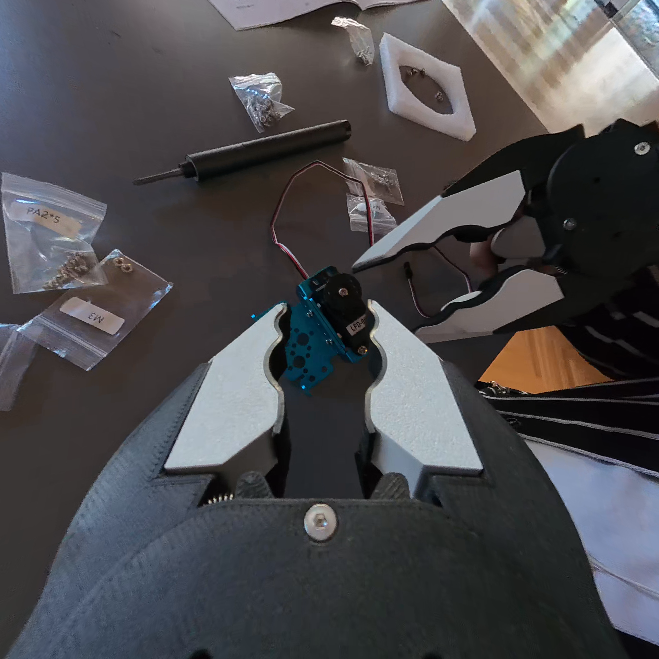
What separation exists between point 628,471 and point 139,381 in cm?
28.5

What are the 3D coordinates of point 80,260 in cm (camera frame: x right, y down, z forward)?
(-13.9, -3.9, 15.4)

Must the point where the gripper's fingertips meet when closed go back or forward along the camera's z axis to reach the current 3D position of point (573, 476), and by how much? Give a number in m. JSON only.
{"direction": "forward", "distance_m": 0.023}

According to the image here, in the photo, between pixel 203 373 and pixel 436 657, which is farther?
pixel 203 373

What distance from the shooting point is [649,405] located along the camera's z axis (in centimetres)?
17.9

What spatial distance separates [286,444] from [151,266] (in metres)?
0.137

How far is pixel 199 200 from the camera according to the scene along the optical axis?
196 mm

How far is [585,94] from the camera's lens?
3783 millimetres

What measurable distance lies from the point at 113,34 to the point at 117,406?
281 mm

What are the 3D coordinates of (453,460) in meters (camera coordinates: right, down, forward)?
(0.029, 0.030, 0.064)

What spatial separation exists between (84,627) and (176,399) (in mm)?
47

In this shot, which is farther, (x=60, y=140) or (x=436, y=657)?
(x=60, y=140)

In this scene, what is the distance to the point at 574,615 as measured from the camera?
43 millimetres

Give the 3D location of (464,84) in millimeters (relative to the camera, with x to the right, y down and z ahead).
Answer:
(197, -356, 401)

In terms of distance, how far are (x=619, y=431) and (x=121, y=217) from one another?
345 mm

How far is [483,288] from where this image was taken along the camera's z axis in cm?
18.8

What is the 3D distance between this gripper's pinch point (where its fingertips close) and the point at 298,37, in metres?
0.329

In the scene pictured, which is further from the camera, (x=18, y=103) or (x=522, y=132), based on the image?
(x=522, y=132)

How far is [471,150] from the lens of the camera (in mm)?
349

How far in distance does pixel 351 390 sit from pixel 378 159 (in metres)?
0.233

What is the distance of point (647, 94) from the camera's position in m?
4.449

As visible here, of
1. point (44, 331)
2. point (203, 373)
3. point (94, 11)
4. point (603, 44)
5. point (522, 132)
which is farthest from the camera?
point (603, 44)

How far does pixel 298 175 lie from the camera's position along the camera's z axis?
0.771ft

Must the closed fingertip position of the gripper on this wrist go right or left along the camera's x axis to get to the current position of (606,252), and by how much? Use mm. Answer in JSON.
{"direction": "right", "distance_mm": 145}

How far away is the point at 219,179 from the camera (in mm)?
207

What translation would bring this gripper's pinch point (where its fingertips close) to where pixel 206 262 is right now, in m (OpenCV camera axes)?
(-0.081, -0.030, 0.031)

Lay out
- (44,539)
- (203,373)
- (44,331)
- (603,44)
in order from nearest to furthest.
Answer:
1. (203,373)
2. (44,539)
3. (44,331)
4. (603,44)
